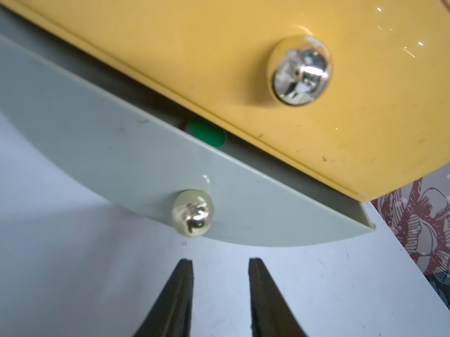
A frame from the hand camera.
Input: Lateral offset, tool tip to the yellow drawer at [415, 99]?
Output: It comes to 7.1 cm to the right.
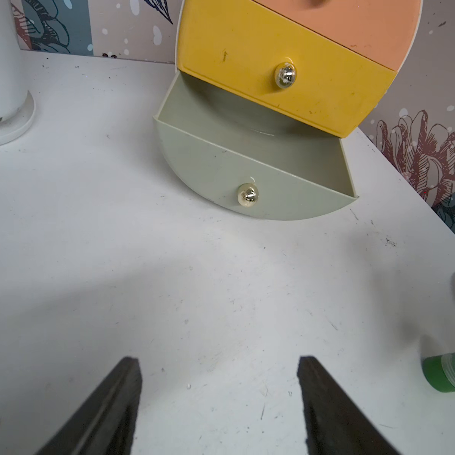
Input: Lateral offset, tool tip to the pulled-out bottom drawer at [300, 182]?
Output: It comes to 8.0 cm to the right.
